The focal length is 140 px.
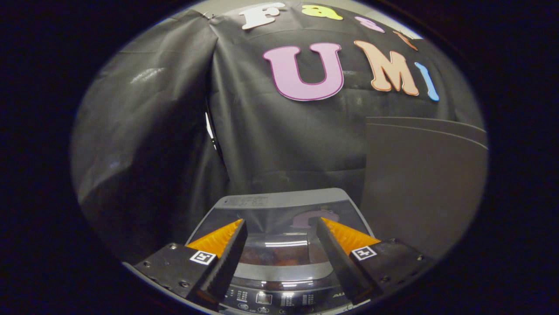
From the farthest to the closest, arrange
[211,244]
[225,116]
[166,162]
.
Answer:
[225,116] → [166,162] → [211,244]

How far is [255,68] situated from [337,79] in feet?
0.728

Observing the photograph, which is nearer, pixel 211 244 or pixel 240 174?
pixel 211 244

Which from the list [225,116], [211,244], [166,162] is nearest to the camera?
[211,244]

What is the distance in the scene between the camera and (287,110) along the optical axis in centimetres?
34.5

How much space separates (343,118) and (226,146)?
1.097 feet

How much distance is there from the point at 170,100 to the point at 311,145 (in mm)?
397

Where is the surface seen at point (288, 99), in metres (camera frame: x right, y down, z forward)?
(0.014, -0.190, 0.336)

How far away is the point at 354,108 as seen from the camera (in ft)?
1.052

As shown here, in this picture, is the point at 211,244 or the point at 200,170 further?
the point at 200,170

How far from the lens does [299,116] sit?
0.347m

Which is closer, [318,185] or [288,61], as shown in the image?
[288,61]

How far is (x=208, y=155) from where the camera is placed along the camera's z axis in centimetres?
39.4

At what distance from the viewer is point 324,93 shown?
31.4 centimetres

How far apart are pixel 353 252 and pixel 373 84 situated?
1.457 ft

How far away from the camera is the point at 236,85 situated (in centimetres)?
31.8

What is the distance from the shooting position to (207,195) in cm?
39.5

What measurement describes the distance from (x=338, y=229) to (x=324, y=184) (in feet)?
0.965

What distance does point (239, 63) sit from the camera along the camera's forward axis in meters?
0.289

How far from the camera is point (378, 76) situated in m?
0.272

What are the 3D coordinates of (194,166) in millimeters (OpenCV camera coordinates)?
(-263, 11, 368)

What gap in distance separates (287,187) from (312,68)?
0.386 meters

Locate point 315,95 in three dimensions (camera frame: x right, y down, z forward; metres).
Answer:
(0.082, -0.197, 0.318)
